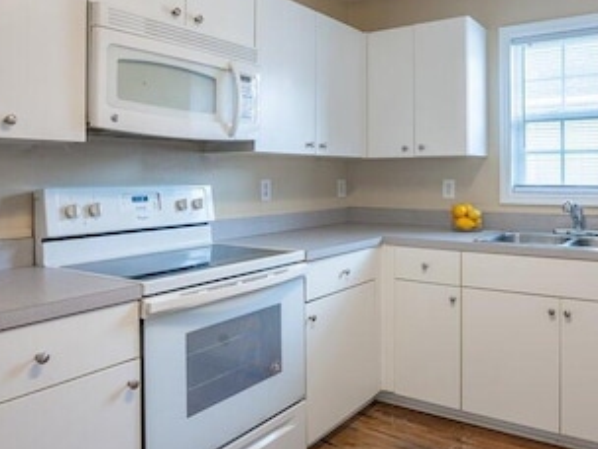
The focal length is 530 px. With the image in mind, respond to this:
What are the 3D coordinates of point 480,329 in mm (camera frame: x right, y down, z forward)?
(877, 495, 2492)

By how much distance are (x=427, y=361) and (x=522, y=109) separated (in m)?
1.52

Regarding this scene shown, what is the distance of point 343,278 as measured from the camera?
2.57m

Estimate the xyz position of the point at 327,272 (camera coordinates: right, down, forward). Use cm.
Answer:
(15, 21, 247)

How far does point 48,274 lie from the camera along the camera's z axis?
1.91 metres

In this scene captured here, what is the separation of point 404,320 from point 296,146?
105cm

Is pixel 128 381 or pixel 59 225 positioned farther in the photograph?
pixel 59 225

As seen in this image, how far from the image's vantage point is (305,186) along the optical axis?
10.9ft

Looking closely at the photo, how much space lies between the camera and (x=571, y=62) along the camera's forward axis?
8.93 feet

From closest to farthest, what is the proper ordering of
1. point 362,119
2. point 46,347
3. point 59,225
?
point 46,347
point 59,225
point 362,119

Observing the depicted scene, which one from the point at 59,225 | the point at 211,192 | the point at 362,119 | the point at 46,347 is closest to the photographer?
the point at 46,347

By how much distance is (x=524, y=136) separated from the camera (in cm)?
293

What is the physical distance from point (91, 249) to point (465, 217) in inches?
75.2

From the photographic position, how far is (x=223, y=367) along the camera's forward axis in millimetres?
1996

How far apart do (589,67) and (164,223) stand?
91.9 inches

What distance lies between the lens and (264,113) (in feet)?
8.25

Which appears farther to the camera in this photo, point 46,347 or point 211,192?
point 211,192

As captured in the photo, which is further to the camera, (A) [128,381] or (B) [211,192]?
(B) [211,192]

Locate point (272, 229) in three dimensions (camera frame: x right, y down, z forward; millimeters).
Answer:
(-124, 15, 3051)

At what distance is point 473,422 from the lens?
2608mm

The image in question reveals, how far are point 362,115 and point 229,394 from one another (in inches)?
72.1

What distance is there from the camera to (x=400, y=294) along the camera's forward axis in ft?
9.08

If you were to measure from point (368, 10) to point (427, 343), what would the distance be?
2.20 meters
